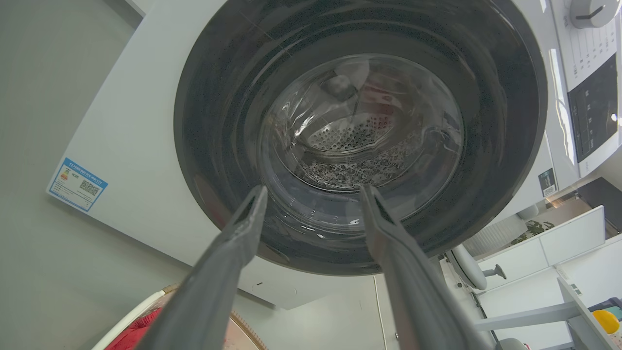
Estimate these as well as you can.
**Question:** Distance between the spot at pixel (210, 31) and the spot at pixel (184, 67) please
Answer in millimetres. Tell me briefly.
**Answer:** The distance is about 50 mm.

**Question:** From where the camera is, is the spot at pixel (463, 201) the more distant one compared to the spot at pixel (436, 27)? Return a boolean.
**Answer:** true

**Question:** Please give distance of the spot at pixel (353, 51) from the spot at pixel (368, 169). Answer in millimetres. Tell me briefly.
**Answer:** Around 191 mm.

**Question:** In this picture, how far from the camera is the spot at pixel (184, 67), in millimetres? Tell me briefly.
**Answer:** 256 mm.

**Question:** Tell me the distance from the viewpoint to the spot at pixel (368, 169). Answer in millimetres. Tell me briefly.
**Answer:** Roughly 406 mm.

